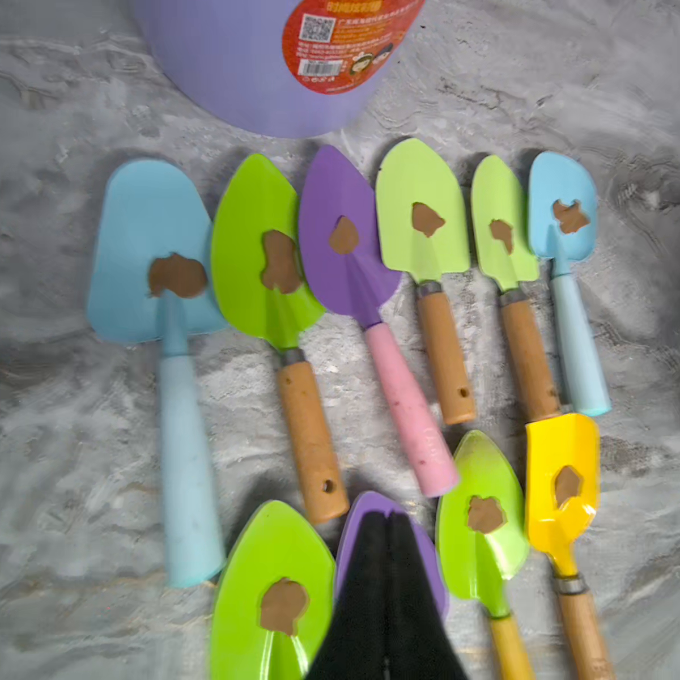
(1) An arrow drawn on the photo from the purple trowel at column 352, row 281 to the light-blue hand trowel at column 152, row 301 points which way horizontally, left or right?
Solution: Left.
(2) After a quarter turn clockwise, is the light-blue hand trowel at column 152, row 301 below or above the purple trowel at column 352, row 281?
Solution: Above.
